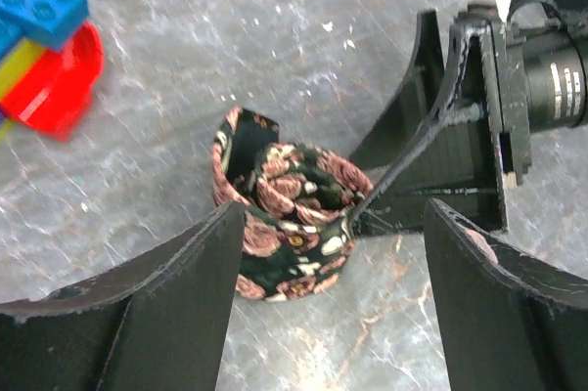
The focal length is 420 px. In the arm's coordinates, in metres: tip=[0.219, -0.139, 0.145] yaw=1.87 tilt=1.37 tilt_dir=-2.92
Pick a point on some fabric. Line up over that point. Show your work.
Fabric: at (297, 185)
Where the gripper would land: (275, 262)
Gap right in the picture ≈ 0.012 m
Gap up in the picture ≈ 0.051 m
Picture right, in the arm's axes = (cos(yaw), sin(yaw)) = (cos(1.87), sin(1.87)) = (-0.295, 0.956)
Picture up, in the arm's axes = (-sin(yaw), cos(yaw)) = (-0.956, -0.295)
Move = gap right · picture right + gap up · picture up = 0.012 · (-0.295, 0.956) + 0.051 · (-0.956, -0.295) = (-0.052, -0.004) m
New position = tip + move = (0.219, -0.139) + (-0.052, -0.004) = (0.167, -0.143) m
Length of the move = √((-0.052)² + (-0.004)²) = 0.052 m
Lined up already (within 0.02 m)? 0.052 ≥ 0.02, so no
